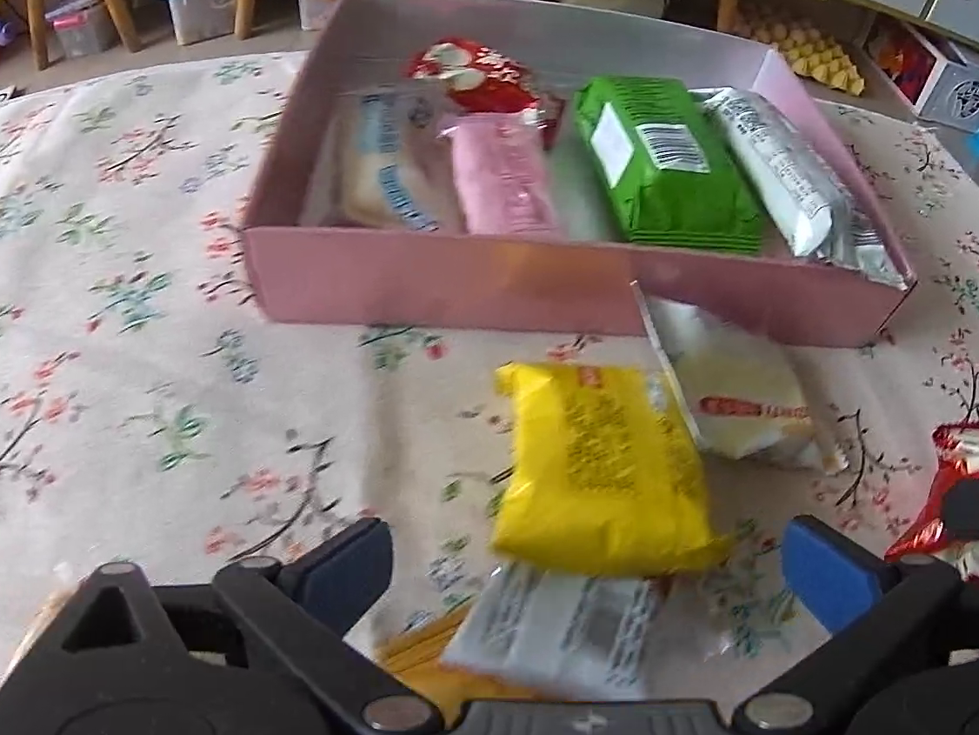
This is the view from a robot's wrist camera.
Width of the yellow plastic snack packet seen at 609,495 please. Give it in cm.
5.1 cm
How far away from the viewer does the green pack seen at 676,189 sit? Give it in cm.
23.5 cm
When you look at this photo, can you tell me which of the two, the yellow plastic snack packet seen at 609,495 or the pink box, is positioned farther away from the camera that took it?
the pink box
